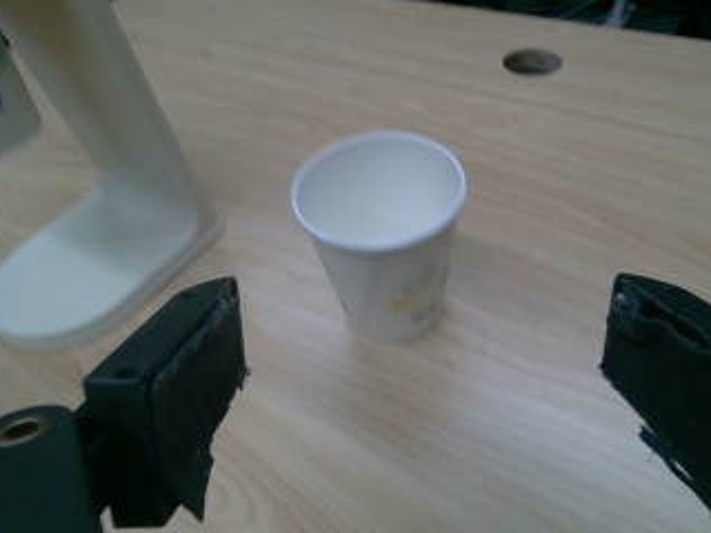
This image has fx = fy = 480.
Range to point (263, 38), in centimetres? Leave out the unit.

48.4

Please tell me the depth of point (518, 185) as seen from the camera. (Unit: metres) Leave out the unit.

0.309

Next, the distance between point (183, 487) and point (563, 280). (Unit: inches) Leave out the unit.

9.3

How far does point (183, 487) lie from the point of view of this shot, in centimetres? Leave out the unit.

7.0

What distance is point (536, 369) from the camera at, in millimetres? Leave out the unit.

229

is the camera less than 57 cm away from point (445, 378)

yes

